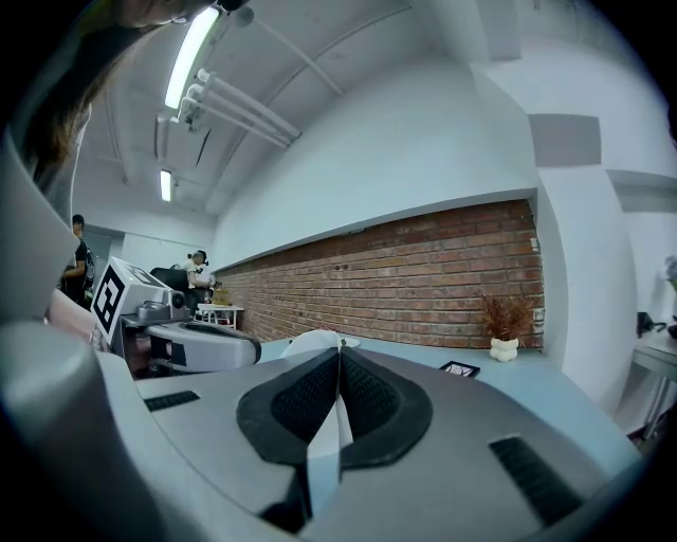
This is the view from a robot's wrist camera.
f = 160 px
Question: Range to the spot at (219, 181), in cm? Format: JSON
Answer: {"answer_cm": 260.8}

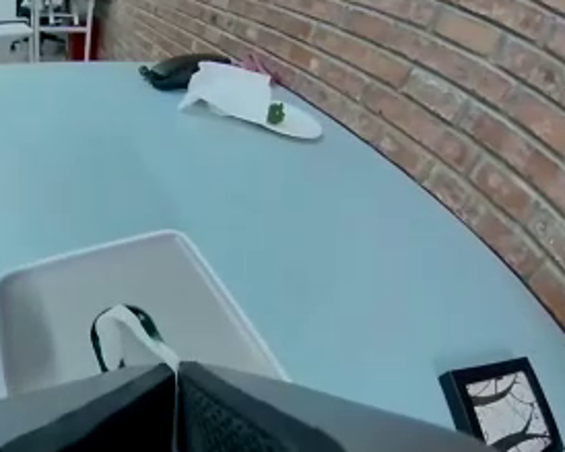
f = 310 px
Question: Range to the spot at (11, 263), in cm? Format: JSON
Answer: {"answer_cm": 17.7}

